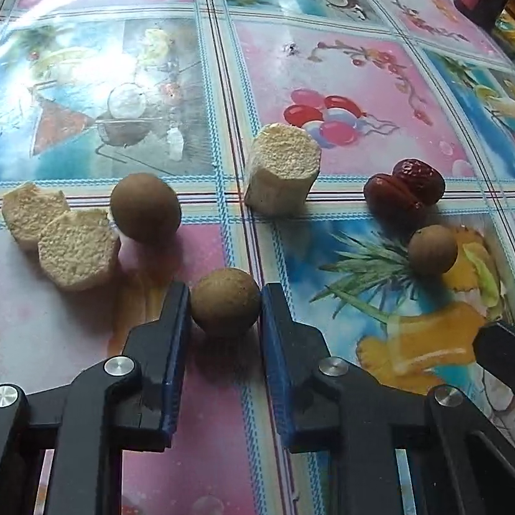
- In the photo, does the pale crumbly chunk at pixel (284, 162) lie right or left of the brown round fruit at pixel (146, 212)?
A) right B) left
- A
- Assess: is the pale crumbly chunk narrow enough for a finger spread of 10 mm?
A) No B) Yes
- A
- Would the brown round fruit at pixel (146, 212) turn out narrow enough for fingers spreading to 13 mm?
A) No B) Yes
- A
